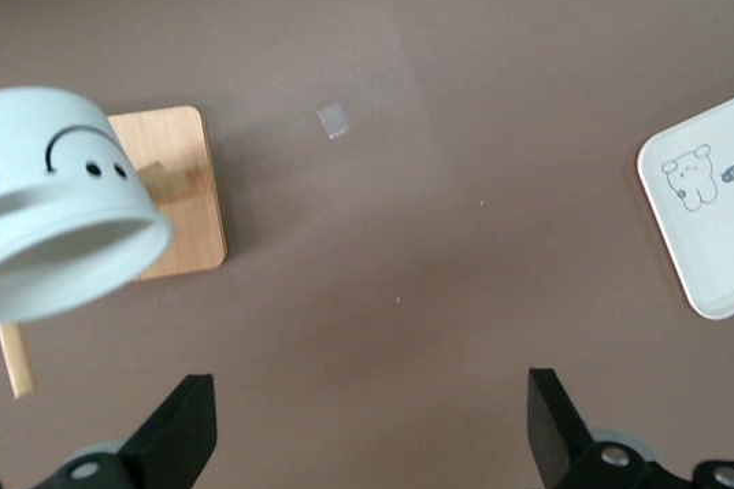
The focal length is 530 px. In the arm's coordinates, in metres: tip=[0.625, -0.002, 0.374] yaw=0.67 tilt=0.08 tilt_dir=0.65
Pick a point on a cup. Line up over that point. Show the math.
Cup: pixel (48, 210)
Where the gripper would land: (368, 211)
Gap right in the image ≈ -0.171 m
Gap up in the image ≈ 0.040 m
Image right, in the arm's axes = (cos(yaw), sin(yaw)) = (cos(0.67), sin(0.67)) = (0.784, 0.621)
Image up, in the arm's axes = (-sin(yaw), cos(yaw)) = (-0.621, 0.784)
Move = gap right · image right + gap up · image up = -0.171 · (0.784, 0.621) + 0.040 · (-0.621, 0.784) = (-0.159, -0.075) m
Target = tip + move = (0.625, -0.002) + (-0.159, -0.075) = (0.466, -0.077) m
Length of the move = √((-0.159)² + (-0.075)²) = 0.176 m
Lined up before moving (within 0.02 m)? 0.176 ≥ 0.02, so no
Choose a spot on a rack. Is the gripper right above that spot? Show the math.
Rack: pixel (196, 196)
Where the gripper would land: (368, 211)
Gap right in the image ≈ -0.166 m
Gap up in the image ≈ 0.021 m
Image right, in the arm's axes = (cos(yaw), sin(yaw)) = (cos(0.67), sin(0.67)) = (0.784, 0.621)
Image up, in the arm's axes = (-sin(yaw), cos(yaw)) = (-0.621, 0.784)
Move = gap right · image right + gap up · image up = -0.166 · (0.784, 0.621) + 0.021 · (-0.621, 0.784) = (-0.143, -0.087) m
Target = tip + move = (0.625, -0.002) + (-0.143, -0.087) = (0.482, -0.089) m
Length of the move = √((-0.143)² + (-0.087)²) = 0.167 m
Lined up (within 0.02 m)? 0.167 ≥ 0.02, so no
